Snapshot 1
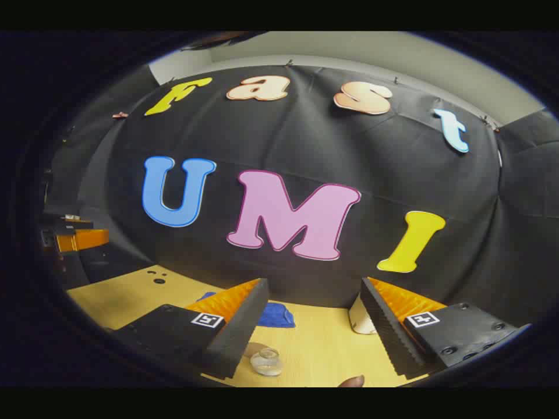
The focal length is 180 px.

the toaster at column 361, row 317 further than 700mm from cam No.
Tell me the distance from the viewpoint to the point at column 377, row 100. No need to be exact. Approx. 359mm.
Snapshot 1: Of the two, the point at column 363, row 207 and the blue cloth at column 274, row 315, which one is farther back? The blue cloth at column 274, row 315.
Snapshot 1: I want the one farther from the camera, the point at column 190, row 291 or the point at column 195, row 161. The point at column 190, row 291.
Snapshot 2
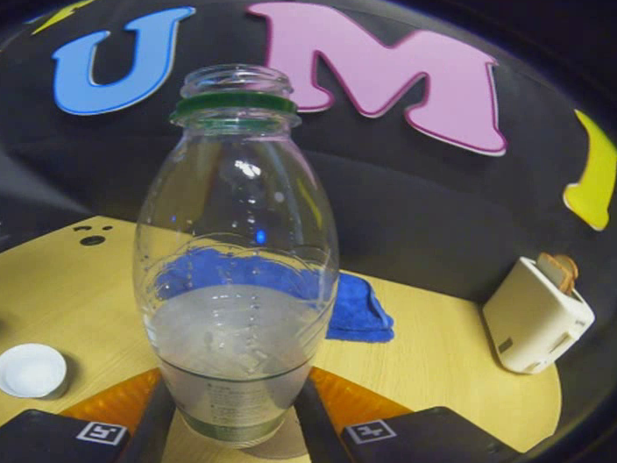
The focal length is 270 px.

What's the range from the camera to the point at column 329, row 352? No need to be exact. Approx. 294mm.
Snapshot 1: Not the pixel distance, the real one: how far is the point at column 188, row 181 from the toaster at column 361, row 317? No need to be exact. Approx. 812mm.
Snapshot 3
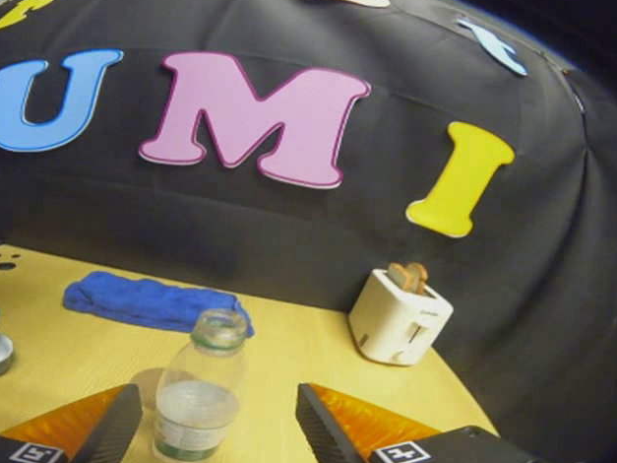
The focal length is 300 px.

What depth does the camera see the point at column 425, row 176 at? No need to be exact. Approx. 578mm.
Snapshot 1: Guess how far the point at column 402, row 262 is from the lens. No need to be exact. Approx. 496mm.
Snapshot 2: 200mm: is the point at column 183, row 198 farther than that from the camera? No.
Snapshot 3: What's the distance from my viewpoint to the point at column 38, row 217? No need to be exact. Approx. 463mm.
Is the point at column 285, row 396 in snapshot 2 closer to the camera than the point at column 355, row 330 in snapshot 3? Yes.
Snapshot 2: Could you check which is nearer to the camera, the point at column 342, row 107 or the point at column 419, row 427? The point at column 419, row 427.
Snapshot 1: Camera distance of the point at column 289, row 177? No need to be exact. Approx. 482mm.
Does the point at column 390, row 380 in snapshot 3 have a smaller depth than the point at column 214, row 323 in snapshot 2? No.
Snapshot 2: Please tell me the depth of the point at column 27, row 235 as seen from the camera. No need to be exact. Approx. 348mm.
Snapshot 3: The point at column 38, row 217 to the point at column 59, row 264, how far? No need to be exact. Approx. 145mm.
